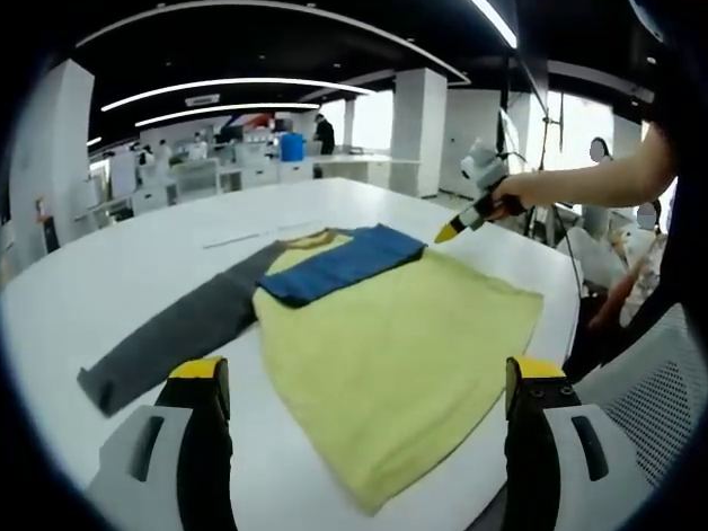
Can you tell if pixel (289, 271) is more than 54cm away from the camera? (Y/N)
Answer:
N
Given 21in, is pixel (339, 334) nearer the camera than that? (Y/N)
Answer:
Y
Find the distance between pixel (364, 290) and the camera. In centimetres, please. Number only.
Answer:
32.8
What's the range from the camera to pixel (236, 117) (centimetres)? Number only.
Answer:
518.2
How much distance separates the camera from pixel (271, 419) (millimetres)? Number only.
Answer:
159
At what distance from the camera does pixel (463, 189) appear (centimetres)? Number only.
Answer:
469.4
